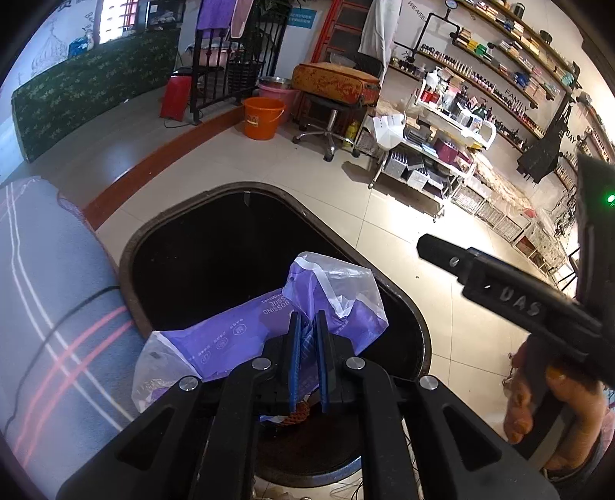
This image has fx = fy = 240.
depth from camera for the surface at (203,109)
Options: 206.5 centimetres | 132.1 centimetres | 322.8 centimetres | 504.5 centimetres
132.1 centimetres

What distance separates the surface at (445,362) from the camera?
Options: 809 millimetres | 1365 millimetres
809 millimetres

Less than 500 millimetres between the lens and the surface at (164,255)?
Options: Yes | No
Yes

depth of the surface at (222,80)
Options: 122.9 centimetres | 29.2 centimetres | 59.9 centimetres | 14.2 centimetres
122.9 centimetres

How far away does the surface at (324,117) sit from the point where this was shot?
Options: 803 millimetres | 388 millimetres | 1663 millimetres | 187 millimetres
1663 millimetres

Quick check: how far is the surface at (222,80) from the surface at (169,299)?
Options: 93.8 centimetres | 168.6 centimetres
168.6 centimetres

